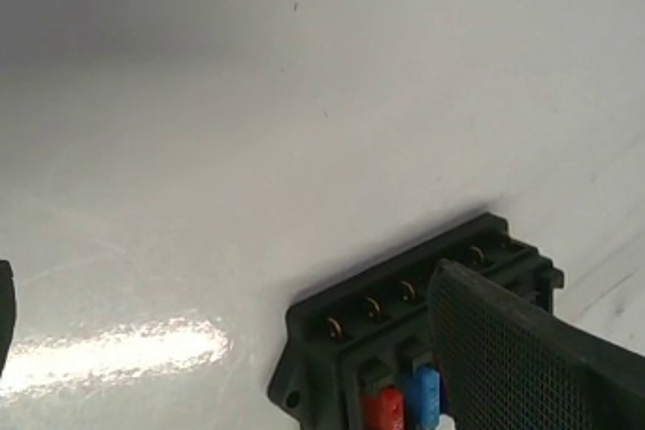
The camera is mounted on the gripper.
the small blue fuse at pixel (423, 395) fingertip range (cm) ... 9.8
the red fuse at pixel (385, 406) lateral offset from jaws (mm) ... right by 52
